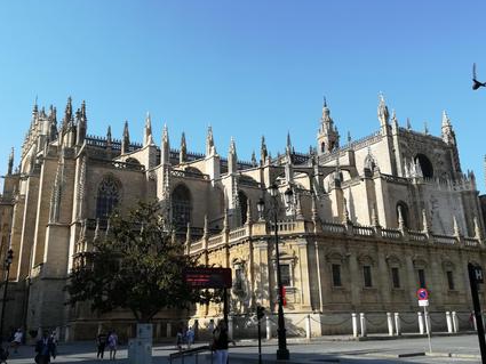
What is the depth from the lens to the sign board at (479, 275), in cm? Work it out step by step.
Opposite edges: (477, 265), (480, 284)
True size across the view ≈ 36.0 cm
Size in pixels = √((480 - 477)² + (284 - 265)²) = 19 px
Focal length ≈ 500 px
Depth = focal length × true size / size in pixels = 500 × 36.0 / 19 = 947.4 cm
